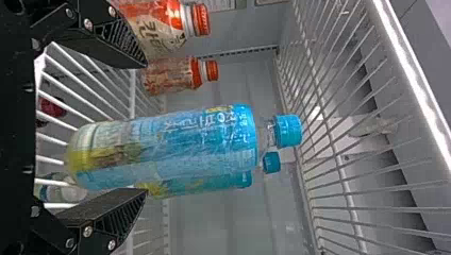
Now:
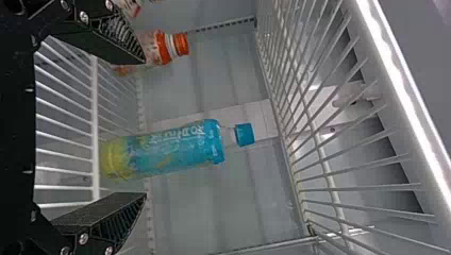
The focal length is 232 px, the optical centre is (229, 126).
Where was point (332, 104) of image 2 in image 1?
[348, 134]
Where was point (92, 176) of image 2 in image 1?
hidden
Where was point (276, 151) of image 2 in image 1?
[291, 175]
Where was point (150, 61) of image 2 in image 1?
[182, 84]
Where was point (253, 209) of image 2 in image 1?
[268, 232]
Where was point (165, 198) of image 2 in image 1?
[182, 215]
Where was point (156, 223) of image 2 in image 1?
[172, 240]
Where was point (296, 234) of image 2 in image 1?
out of view
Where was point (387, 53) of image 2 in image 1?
[430, 116]
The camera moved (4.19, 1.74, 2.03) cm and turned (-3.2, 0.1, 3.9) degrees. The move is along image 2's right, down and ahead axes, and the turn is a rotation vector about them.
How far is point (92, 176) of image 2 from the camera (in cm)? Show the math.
Match in image 1: hidden, so can't triangulate
Estimated depth ~ 28.5 cm
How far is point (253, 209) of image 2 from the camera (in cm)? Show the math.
Match in image 1: (268, 232)
Lens distortion: small
Corrected for the turn = (268, 232) rotated by (3.2, -0.1, -3.9) degrees = (273, 214)
Shift in x = 273 - 253 = 20 px
Pixels from centre = 273 - 229 = 44 px
Depth = (focal length * move right - pixels from centre * move ahead) / shift = (232 * 4.19 - 44 * 2.03) / 20 = (972.08 - 89.32) / 20 = 882.76 / 20 = 44.1 cm
